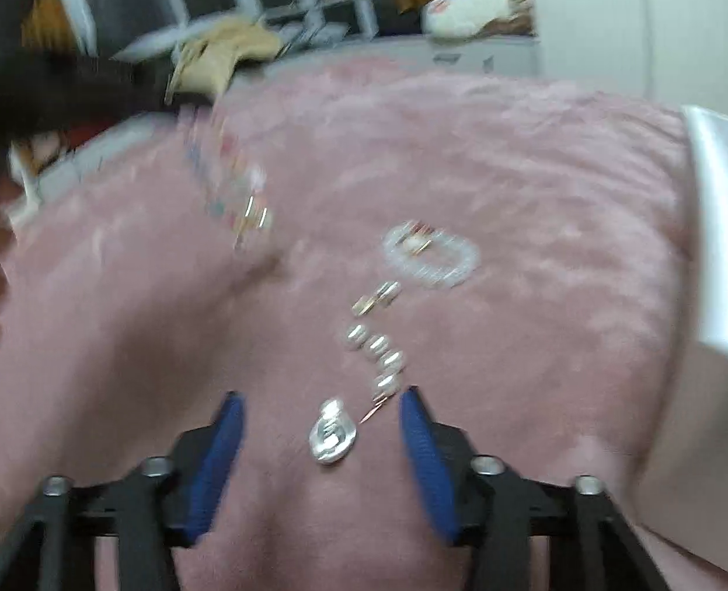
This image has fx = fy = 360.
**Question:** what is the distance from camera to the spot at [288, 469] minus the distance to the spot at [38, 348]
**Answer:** Around -8.5 centimeters.

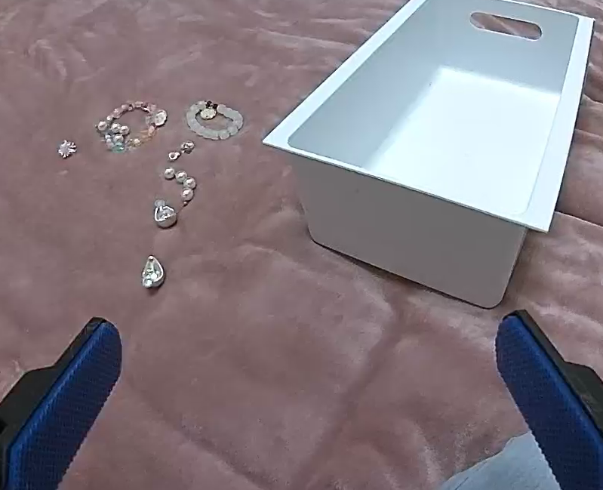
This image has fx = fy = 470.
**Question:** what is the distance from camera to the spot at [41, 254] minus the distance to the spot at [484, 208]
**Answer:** Around 16.1 centimeters.

